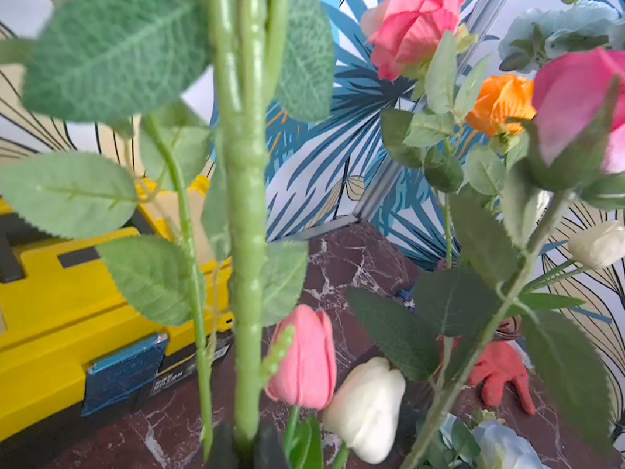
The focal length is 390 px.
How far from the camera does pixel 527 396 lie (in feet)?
2.385

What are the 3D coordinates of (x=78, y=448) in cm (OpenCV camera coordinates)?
(-22.5, 19.2, 35.3)

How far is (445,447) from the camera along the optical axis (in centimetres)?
51.5

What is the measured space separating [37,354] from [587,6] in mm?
631

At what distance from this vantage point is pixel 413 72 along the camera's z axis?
1.085ft

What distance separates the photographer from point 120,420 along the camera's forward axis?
389 mm

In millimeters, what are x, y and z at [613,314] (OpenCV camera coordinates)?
(490, 121, 764)

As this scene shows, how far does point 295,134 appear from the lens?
601 mm

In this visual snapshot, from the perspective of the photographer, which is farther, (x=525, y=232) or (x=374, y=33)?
(x=374, y=33)

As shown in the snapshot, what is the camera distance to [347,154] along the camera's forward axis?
2.527 feet

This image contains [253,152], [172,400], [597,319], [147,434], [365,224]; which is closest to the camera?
[253,152]

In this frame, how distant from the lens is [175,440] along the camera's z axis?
405mm

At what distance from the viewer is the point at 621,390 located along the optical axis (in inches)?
30.84

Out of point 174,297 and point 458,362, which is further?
point 458,362

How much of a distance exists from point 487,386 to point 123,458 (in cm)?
56.2

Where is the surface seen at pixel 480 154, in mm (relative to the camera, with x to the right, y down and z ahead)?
(166, -79, 435)

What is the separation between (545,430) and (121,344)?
689 millimetres

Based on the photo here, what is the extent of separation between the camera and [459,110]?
13.54 inches

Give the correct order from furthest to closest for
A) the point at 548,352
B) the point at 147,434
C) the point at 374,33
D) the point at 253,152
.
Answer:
the point at 147,434 > the point at 374,33 > the point at 548,352 > the point at 253,152

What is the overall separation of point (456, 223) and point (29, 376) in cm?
26.2

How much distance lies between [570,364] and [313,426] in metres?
0.114

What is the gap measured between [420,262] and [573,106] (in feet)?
2.561

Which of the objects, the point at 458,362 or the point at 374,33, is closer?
the point at 458,362
